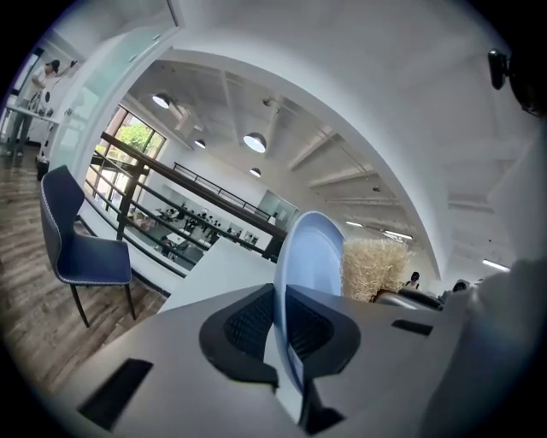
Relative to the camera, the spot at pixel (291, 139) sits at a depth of 4125 mm.
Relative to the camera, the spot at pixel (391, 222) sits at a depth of 4420 mm.
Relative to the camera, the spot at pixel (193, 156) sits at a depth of 5784 mm.
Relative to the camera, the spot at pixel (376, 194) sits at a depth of 3954 mm.
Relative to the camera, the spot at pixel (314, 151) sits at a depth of 4208 mm.
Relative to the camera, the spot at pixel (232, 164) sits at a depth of 6168 mm.
